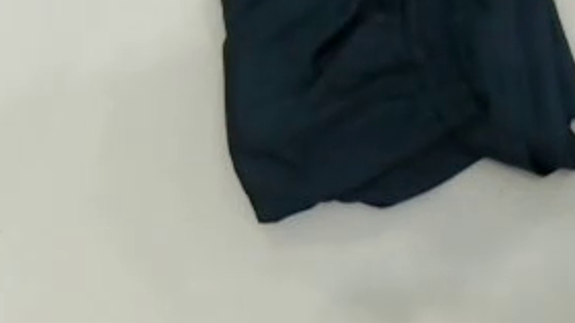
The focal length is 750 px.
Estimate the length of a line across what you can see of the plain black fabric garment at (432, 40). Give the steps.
True span ≈ 24.2 cm
Edge pixels: (226, 81), (558, 15)
Apparent span = sqrt((558 - 226)^2 + (81 - 15)^2) = 338 px
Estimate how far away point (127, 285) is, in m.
0.496
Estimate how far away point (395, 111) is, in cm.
48.0
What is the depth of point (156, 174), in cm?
50.7
